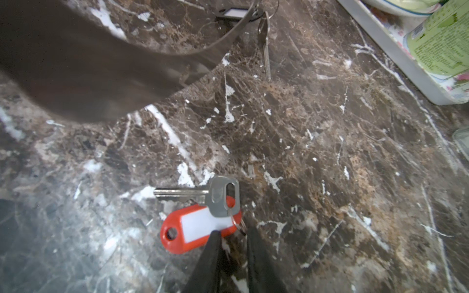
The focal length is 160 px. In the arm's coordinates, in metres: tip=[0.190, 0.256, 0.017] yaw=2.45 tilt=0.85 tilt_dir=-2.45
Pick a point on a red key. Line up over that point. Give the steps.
Red key: pixel (220, 195)
Spot straight below the gripper: (229, 236)
Offset right in the picture ≈ -0.006 m
Offset up in the picture ≈ 0.022 m
Picture right, in the arm's axes = (cos(yaw), sin(yaw)) = (cos(2.45), sin(2.45)) = (-0.770, 0.638)
Picture up, in the arm's axes = (-sin(yaw), cos(yaw)) = (-0.638, -0.770)
Move = offset right · picture right + offset up · picture up = -0.006 · (-0.770, 0.638) + 0.022 · (-0.638, -0.770) = (-0.009, -0.021) m
Goal = tip + move = (0.190, 0.256) + (-0.009, -0.021) = (0.181, 0.235) m
Length of the move = √((-0.009)² + (-0.021)²) = 0.023 m
Already lined up (within 0.02 m)? 0.023 ≥ 0.02, so no
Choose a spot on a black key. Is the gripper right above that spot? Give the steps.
Black key: pixel (263, 32)
Spot straight below the gripper: (229, 236)
Offset right in the picture ≈ 0.034 m
Offset up in the picture ≈ 0.169 m
Picture right, in the arm's axes = (cos(yaw), sin(yaw)) = (cos(2.45), sin(2.45)) = (-0.770, 0.638)
Picture up, in the arm's axes = (-sin(yaw), cos(yaw)) = (-0.638, -0.770)
Move = offset right · picture right + offset up · picture up = 0.034 · (-0.770, 0.638) + 0.169 · (-0.638, -0.770) = (-0.134, -0.108) m
Goal = tip + move = (0.190, 0.256) + (-0.134, -0.108) = (0.056, 0.148) m
Length of the move = √((-0.134)² + (-0.108)²) = 0.172 m
Lined up (within 0.02 m)? 0.172 ≥ 0.02, so no
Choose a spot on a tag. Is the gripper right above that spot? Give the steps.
Tag: pixel (175, 240)
Spot straight below the gripper: (229, 236)
Offset right in the picture ≈ -0.032 m
Offset up in the picture ≈ -0.001 m
Picture right, in the arm's axes = (cos(yaw), sin(yaw)) = (cos(2.45), sin(2.45)) = (-0.770, 0.638)
Picture up, in the arm's axes = (-sin(yaw), cos(yaw)) = (-0.638, -0.770)
Move = offset right · picture right + offset up · picture up = -0.032 · (-0.770, 0.638) + (-0.001) · (-0.638, -0.770) = (0.025, -0.020) m
Goal = tip + move = (0.190, 0.256) + (0.025, -0.020) = (0.215, 0.236) m
Length of the move = √(0.025² + (-0.020)²) = 0.032 m
Lined up (within 0.02 m)? 0.032 ≥ 0.02, so no
